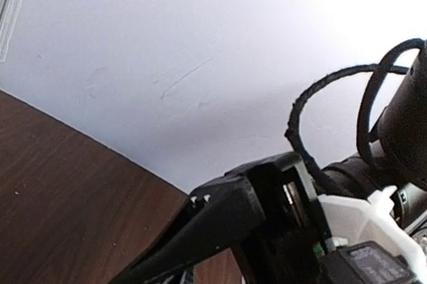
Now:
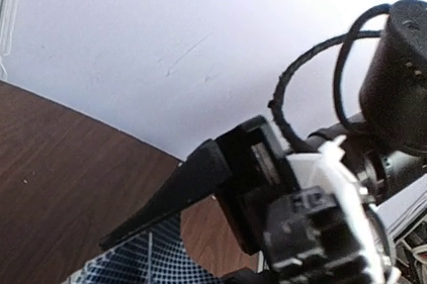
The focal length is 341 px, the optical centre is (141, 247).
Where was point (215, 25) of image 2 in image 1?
[214, 52]
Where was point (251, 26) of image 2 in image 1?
[249, 57]
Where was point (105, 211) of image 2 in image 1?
[96, 229]
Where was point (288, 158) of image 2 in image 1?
[320, 199]
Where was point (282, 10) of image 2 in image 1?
[281, 44]
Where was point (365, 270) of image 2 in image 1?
moved
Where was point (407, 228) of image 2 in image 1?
hidden
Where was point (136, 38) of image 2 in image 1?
[134, 58]
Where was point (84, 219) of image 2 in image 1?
[75, 236]
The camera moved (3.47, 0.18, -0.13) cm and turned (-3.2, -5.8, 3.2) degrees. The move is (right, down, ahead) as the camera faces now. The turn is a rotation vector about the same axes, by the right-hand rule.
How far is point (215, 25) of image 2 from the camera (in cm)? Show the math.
Same point in image 1: (214, 52)
Lens distortion: too large to triangulate
Depth by eye ~ 51.3 cm
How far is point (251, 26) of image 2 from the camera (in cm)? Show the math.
Same point in image 1: (249, 57)
Lens distortion: too large to triangulate
Depth by eye ~ 49.3 cm
